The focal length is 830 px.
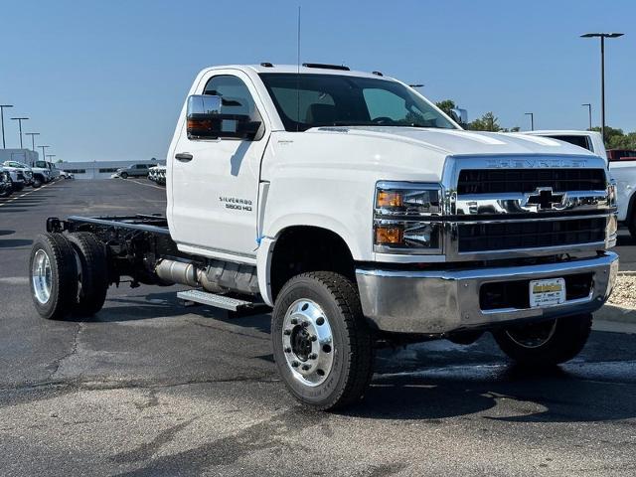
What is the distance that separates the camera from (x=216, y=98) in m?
5.80

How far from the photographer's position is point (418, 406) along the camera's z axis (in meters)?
5.35

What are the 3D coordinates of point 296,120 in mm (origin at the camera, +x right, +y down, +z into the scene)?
(-152, -839, 5945)

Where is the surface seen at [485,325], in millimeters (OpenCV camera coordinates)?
(957, 497, 4770)

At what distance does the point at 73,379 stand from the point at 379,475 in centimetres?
290

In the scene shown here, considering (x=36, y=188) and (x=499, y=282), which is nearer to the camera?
(x=499, y=282)

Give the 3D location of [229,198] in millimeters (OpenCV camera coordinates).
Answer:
(-650, -294, 6098)

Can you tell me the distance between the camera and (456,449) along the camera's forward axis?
4.50 m

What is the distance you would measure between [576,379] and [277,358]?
225cm

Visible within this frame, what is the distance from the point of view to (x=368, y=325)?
491cm

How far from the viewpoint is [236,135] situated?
19.4 ft

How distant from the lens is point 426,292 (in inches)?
183

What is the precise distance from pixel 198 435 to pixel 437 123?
3.18m

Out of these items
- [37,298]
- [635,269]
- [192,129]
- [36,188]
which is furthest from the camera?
[36,188]

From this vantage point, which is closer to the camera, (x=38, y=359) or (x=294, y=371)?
(x=294, y=371)

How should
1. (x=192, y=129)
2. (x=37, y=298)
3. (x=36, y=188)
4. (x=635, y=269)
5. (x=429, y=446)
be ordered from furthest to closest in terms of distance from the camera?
(x=36, y=188) → (x=635, y=269) → (x=37, y=298) → (x=192, y=129) → (x=429, y=446)

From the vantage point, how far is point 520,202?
4871 millimetres

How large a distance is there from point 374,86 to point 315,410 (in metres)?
2.79

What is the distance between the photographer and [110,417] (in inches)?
203

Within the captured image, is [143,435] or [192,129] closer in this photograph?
[143,435]

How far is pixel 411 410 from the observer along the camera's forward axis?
5.26 metres

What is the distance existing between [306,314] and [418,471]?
1354 millimetres

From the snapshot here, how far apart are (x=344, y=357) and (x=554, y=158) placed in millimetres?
1742
